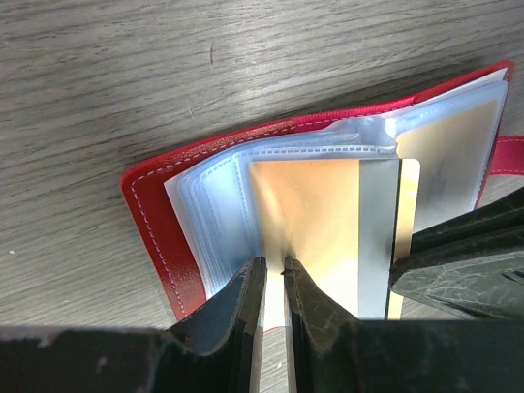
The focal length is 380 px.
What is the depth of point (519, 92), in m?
0.177
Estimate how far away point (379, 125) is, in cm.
13.3
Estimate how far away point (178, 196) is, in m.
0.120
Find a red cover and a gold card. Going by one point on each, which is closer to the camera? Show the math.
Red cover: pixel (519, 155), depth ~ 17.7 cm
Gold card: pixel (328, 213), depth ~ 13.6 cm
Depths: 13.6 < 17.7
Closer: gold card
